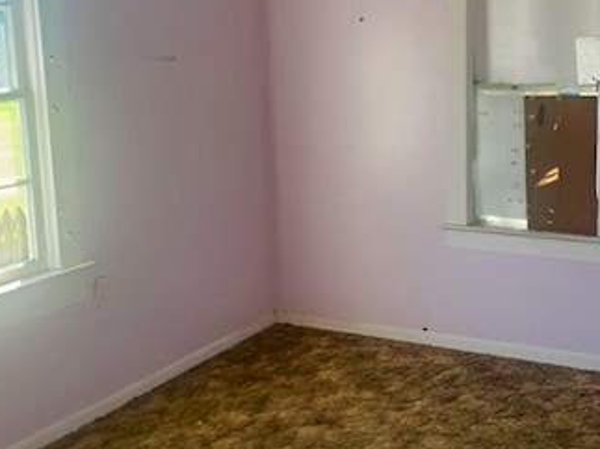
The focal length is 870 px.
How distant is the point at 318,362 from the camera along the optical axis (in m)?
4.17

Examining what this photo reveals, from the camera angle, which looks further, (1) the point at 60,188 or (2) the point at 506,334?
(2) the point at 506,334

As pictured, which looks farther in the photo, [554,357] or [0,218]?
[554,357]

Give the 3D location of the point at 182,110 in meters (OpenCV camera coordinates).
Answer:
(-0.53, -0.52, 3.99)

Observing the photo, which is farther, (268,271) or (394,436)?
(268,271)

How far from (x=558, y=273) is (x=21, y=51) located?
8.11 feet

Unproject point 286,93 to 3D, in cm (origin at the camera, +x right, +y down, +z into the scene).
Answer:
(-6, -68, 451)

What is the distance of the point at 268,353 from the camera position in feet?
14.2

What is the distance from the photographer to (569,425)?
338 centimetres

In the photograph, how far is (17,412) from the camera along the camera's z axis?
3.33 meters

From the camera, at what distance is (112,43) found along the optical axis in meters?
3.59

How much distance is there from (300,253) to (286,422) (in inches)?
50.4

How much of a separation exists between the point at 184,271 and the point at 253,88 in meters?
1.02

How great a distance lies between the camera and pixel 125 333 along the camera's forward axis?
3.79m

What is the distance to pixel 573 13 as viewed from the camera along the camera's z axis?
3.75m

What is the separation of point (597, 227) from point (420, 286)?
93cm

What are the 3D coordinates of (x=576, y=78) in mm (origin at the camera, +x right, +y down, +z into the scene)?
(1235, -650, 3800)

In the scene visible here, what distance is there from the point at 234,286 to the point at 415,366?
1.01m

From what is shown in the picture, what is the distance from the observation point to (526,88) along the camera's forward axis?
155 inches

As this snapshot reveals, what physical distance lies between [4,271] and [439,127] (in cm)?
202

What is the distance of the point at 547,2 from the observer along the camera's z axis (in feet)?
12.5
